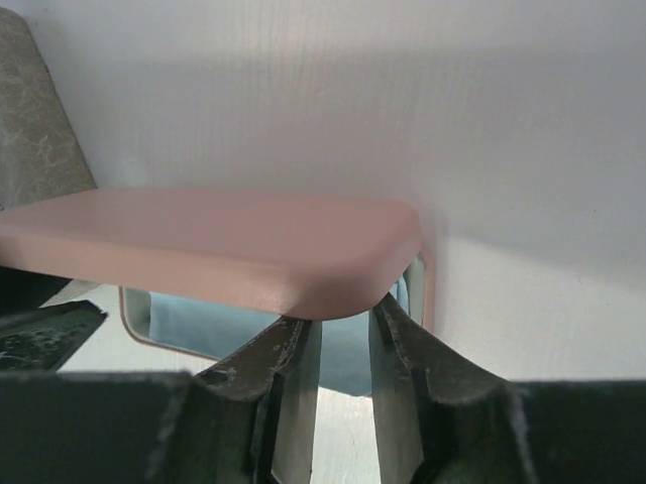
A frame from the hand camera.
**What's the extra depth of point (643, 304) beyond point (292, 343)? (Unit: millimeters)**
About 49 mm

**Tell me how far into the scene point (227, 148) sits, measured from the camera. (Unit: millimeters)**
About 208 mm

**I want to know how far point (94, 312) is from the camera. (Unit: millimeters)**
About 167 mm

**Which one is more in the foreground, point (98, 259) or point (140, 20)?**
Point (98, 259)

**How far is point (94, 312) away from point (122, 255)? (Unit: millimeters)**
About 47 mm

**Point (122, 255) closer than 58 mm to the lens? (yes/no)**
No

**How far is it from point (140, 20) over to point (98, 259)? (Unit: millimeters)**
About 139 mm

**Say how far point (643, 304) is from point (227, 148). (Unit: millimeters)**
About 181 mm

